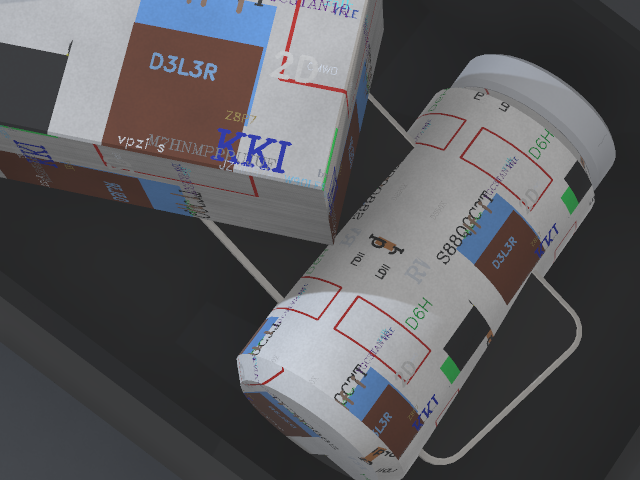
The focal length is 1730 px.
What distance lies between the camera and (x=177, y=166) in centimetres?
50.9

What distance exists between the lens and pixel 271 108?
0.505m

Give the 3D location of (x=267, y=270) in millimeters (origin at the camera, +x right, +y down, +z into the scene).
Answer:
(-17, 10, 567)

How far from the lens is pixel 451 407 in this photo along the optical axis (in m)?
0.562

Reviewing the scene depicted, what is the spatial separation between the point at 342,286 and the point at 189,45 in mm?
94

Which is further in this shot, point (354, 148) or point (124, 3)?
point (354, 148)

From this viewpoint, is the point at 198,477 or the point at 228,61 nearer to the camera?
the point at 228,61

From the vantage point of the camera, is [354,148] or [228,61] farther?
[354,148]

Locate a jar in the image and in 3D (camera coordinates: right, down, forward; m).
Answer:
(428,268), at (0.034, 0.009, 0.549)

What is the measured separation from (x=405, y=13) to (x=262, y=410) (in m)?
0.162

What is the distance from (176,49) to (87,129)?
0.116 ft

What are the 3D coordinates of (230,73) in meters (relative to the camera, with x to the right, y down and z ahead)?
(-0.026, -0.049, 0.509)

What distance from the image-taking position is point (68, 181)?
556 millimetres

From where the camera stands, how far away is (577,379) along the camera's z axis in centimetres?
62.0

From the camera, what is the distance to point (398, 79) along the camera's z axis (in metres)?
0.635

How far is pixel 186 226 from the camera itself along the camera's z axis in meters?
0.607

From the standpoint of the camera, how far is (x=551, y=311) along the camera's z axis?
56.8 centimetres

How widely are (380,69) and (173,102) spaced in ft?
0.473
